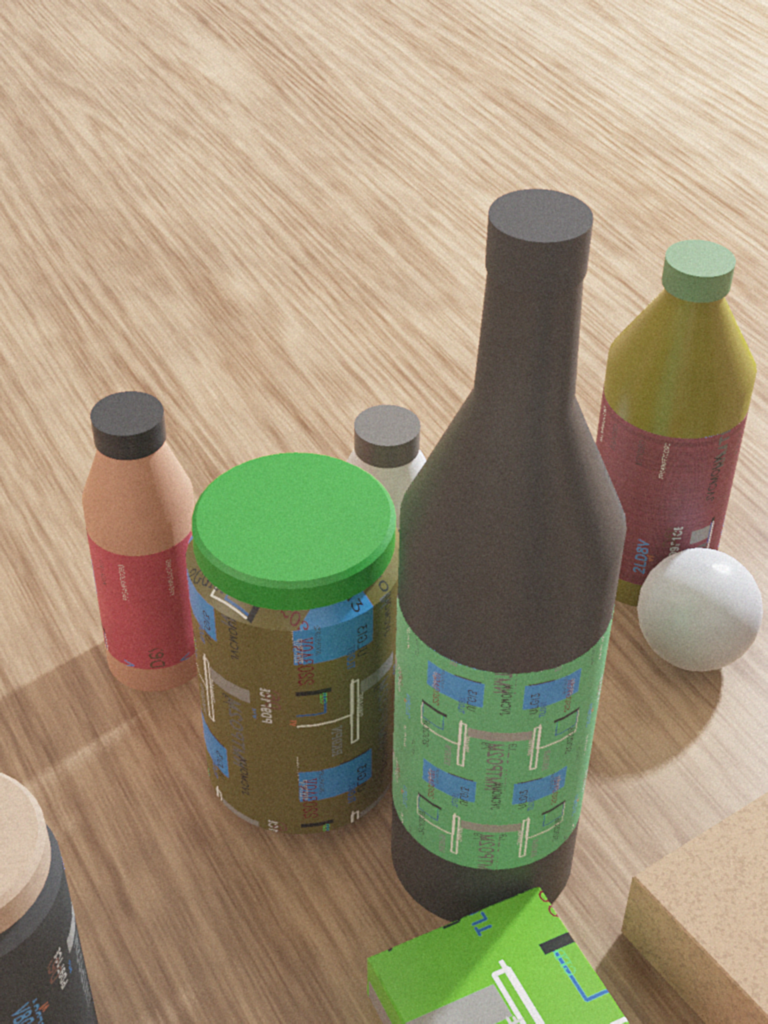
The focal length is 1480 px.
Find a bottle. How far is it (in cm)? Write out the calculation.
Position in the image: (676, 412)
Endpoints: (600, 409), (742, 437)
Size in pixels = sqrt((742 - 600)**2 + (437 - 409)**2) = 145 px
Real size ~ 6.5 cm
Distance = focal length * real size / size in pixels = 1480 * 6.5 / 145 = 66.3 cm
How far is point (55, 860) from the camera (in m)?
0.470
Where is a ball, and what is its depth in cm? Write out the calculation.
Position in the image: (700, 610)
Endpoints: (700, 549), (700, 670)
Size in pixels = 670 - 549 = 121 px
Real size ~ 5.5 cm
Distance = focal length * real size / size in pixels = 1480 * 5.5 / 121 = 67.3 cm
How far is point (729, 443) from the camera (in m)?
0.669
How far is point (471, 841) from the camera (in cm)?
55.6
